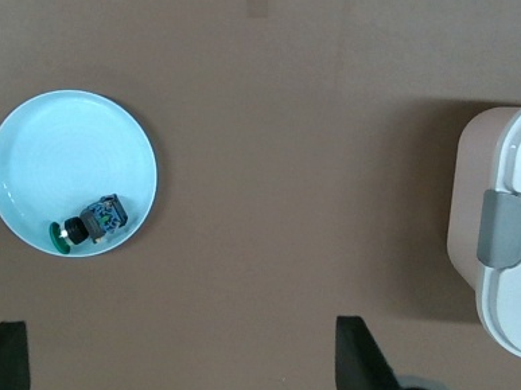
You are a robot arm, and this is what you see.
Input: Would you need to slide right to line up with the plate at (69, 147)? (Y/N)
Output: N
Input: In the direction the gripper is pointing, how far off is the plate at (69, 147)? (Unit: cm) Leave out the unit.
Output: 41.4
